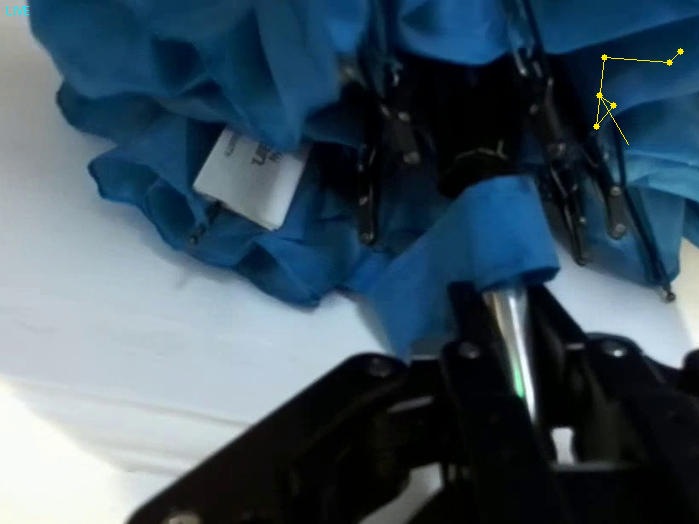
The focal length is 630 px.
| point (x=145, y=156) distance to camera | 19.1 centimetres |
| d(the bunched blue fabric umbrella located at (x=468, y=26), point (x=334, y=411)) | 9.1 centimetres |
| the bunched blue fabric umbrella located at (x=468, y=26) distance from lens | 14.1 centimetres |
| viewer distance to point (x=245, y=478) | 9.3 centimetres |
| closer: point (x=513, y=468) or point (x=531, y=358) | point (x=513, y=468) |
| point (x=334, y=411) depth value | 10.8 centimetres |
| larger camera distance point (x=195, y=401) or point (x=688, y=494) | point (x=195, y=401) |
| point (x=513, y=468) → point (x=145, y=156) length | 14.8 centimetres |
